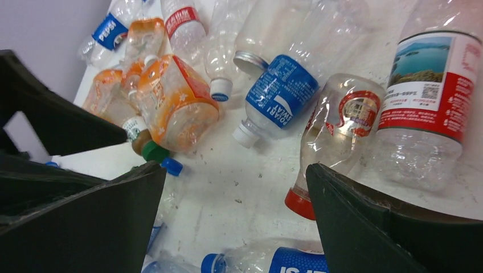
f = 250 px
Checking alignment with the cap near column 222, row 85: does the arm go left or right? left
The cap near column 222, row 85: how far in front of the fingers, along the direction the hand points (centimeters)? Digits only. 19.6
